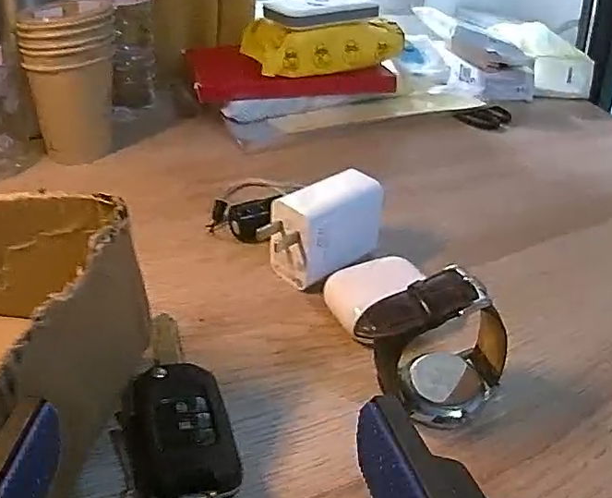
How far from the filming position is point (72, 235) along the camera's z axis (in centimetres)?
22.0

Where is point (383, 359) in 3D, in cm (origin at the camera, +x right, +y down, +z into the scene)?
(3.0, 4.2, 21.5)

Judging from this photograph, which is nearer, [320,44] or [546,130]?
[320,44]

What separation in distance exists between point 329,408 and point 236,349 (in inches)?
2.12

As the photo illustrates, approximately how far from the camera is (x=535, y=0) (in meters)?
2.29

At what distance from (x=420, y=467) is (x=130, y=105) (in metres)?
0.45

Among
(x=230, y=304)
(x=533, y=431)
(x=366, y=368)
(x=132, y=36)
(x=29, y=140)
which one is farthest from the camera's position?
(x=132, y=36)

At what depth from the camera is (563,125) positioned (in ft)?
1.72

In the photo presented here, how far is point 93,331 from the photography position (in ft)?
0.59

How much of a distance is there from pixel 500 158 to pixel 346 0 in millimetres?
194

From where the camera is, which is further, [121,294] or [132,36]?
[132,36]

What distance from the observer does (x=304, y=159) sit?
0.43 metres

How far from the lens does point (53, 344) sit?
6.02 inches

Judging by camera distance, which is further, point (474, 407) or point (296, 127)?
point (296, 127)

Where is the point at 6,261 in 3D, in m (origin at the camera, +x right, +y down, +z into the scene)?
(-0.135, 0.006, 0.234)

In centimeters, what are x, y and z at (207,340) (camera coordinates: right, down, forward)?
(-4.6, 4.3, 26.4)

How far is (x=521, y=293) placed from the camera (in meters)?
0.31

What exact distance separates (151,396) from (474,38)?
47.7 cm

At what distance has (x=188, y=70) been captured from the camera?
0.49m

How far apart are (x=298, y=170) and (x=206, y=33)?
0.21 metres

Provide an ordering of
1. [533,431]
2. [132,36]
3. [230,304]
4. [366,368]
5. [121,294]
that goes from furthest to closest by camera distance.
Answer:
[132,36], [230,304], [366,368], [533,431], [121,294]

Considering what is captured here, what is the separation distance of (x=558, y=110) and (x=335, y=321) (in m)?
0.42

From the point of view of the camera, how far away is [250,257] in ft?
1.05
